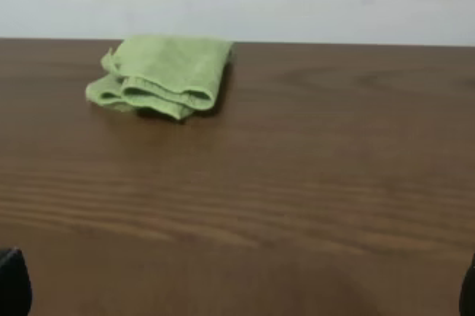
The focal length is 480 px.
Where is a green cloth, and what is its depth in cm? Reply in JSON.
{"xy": [165, 70], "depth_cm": 47.9}
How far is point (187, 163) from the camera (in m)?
0.410
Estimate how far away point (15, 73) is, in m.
0.586
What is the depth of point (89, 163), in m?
0.416
